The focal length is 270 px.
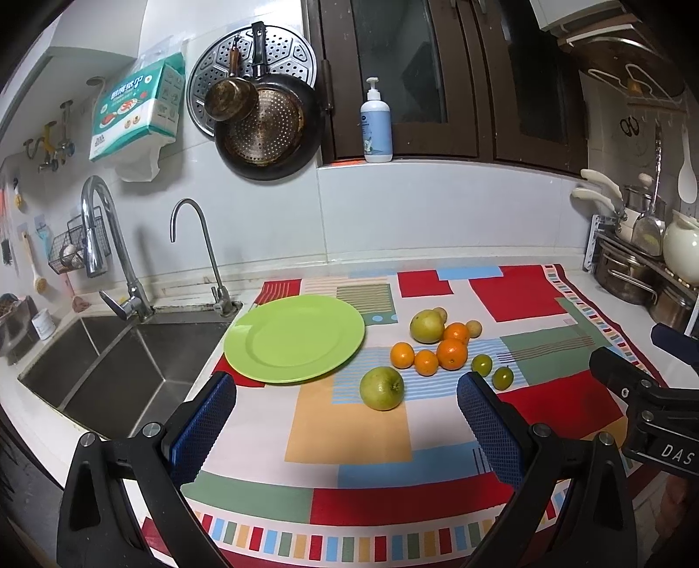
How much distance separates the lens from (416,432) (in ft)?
0.831

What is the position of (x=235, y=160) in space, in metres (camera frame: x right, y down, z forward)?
(-0.221, -0.272, 0.453)

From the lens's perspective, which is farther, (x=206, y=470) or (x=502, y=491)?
(x=206, y=470)

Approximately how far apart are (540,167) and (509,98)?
200mm

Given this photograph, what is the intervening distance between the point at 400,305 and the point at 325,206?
253 millimetres

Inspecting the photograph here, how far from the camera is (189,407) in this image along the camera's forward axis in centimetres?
7.6

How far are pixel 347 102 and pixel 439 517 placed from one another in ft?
2.295

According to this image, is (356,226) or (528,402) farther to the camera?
(356,226)

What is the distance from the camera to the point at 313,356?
0.373m

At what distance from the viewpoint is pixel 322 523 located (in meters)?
0.172

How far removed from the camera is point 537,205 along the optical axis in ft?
1.635

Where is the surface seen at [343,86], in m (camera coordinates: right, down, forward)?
(-0.006, -0.463, 0.459)

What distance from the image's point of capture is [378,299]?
19.99 inches

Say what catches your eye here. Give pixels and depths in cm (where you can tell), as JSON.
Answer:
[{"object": "pan", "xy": [266, 130], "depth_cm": 41.6}, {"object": "brushed-metal sink", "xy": [109, 372]}]

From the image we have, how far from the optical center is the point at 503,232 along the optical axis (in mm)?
541

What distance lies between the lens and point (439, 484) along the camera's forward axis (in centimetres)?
19.4

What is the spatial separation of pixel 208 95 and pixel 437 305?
575mm

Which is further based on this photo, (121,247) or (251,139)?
(121,247)
